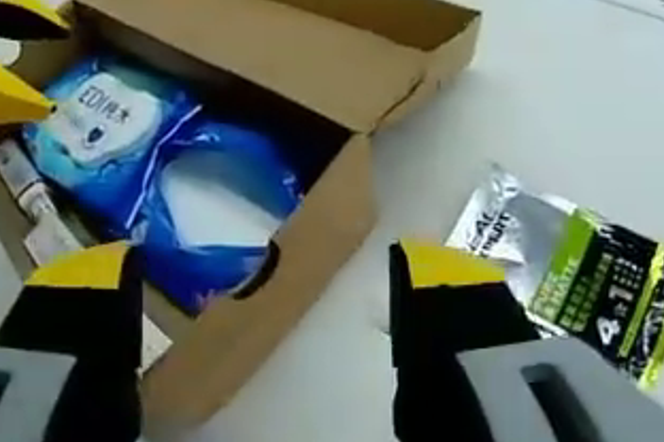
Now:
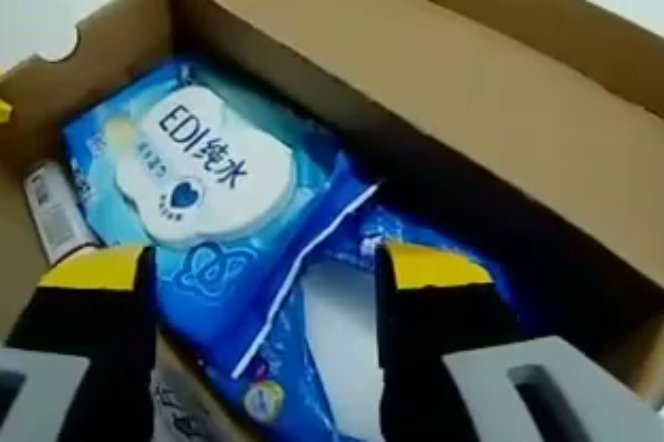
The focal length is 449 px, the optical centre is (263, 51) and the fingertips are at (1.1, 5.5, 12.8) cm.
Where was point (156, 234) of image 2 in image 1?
[80, 161]
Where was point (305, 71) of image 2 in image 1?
[166, 51]
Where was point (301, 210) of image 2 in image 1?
[159, 126]
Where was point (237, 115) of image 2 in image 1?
[126, 86]
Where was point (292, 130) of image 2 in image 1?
[157, 87]
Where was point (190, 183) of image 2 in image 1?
[98, 127]
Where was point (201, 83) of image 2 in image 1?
[104, 71]
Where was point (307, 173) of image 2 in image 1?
[166, 108]
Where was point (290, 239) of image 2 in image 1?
[153, 143]
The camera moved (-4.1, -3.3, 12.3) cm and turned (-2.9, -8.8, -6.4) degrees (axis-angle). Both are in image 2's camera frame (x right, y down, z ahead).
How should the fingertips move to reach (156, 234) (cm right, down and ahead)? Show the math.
Same point in image 1: (80, 161)
Lens distortion: significant, but it mostly cancels in the depth
Corrected for the turn = (80, 161) rotated by (2.9, 8.8, 6.4) degrees = (148, 116)
Disparity in y = 116 - 234 = -118 px
Pixels from centre = 116 - 51 = 65 px
Depth = (focal length · move down - pixels from centre · move ahead) / disparity = (449 · (-3.3) - 65 · 12.3) / (-118) = (-1481.7 - 799.5) / (-118) = -2281.2 / (-118) = 19.3 cm
Right of the camera ≈ -5.0 cm
Down from the camera ≈ 8.6 cm
From the fingertips = (right, down, depth) - fingertips = (-5.0, 8.6, 19.3) - (1.1, 5.5, 12.8) = (-6.1, 3.1, 6.5) cm
Would closing now pinch that exact spot? no
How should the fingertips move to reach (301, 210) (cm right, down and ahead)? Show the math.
Same point in image 1: (159, 126)
Lens distortion: small
Corrected for the turn = (159, 126) rotated by (2.9, 8.8, 6.4) degrees = (224, 93)
Disparity in y = 93 - 210 = -117 px
Pixels from centre = 93 - 51 = 42 px
Depth = (focal length · move down - pixels from centre · move ahead) / disparity = (449 · (-3.3) - 42 · 12.3) / (-117) = (-1481.7 - 516.6) / (-117) = -1998.3 / (-117) = 17.1 cm
Right of the camera ≈ 1.5 cm
Down from the camera ≈ 6.3 cm
From the fingertips = (right, down, depth) - fingertips = (1.5, 6.3, 17.1) - (1.1, 5.5, 12.8) = (0.4, 0.8, 4.3) cm
Would closing now pinch that exact spot? no
